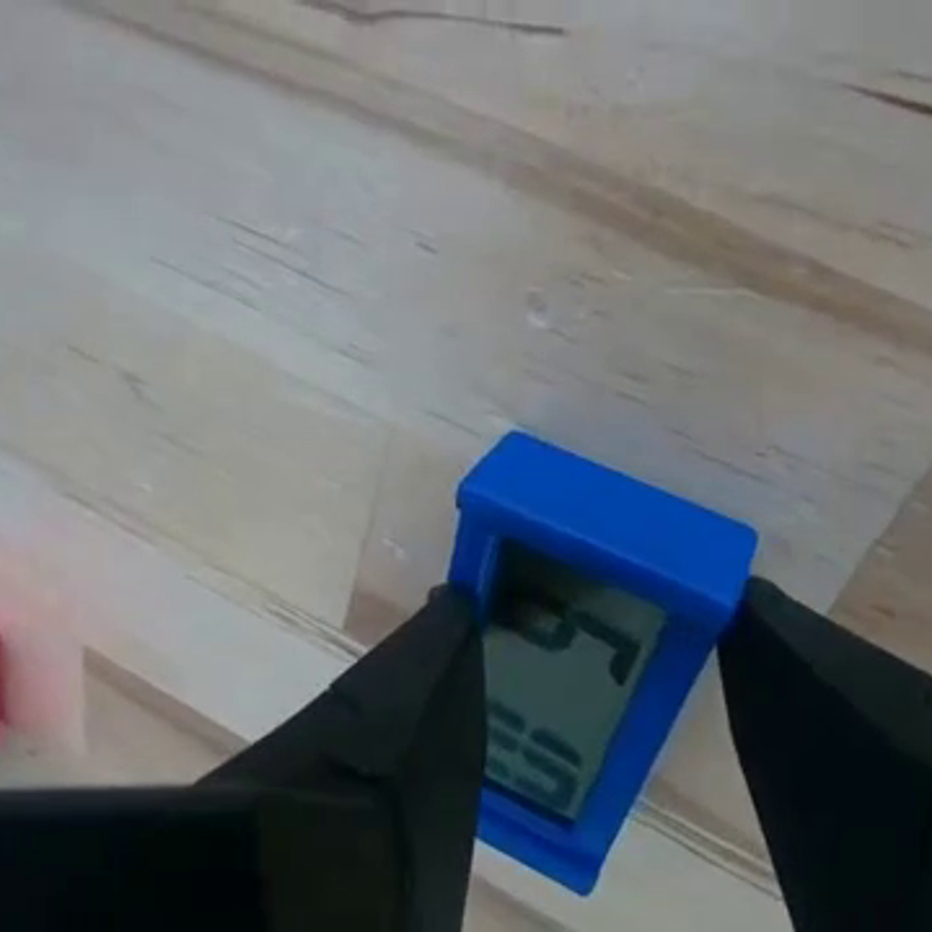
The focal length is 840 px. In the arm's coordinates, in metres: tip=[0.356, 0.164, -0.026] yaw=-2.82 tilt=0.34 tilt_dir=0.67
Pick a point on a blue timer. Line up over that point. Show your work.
Blue timer: at (601, 565)
Going straight down, the gripper lands at: (622, 604)
Error right in the image ~ 0.001 m
Error up in the image ~ 0.015 m
Image right, in the arm's axes = (cos(yaw), sin(yaw)) = (cos(-2.82), sin(-2.82)) = (-0.949, -0.316)
Image up, in the arm's axes = (-sin(yaw), cos(yaw)) = (0.316, -0.949)
Move = error right * image right + error up * image up = 0.001 * (-0.949, -0.316) + 0.015 * (0.316, -0.949) = (0.004, -0.015) m
Goal = tip + move = (0.356, 0.164) + (0.004, -0.015) = (0.360, 0.149) m
Distance to move = sqrt(0.004**2 + (-0.015)**2) = 0.016 m
Lined up already (within 0.02 m)? 0.016 < 0.02, so yes
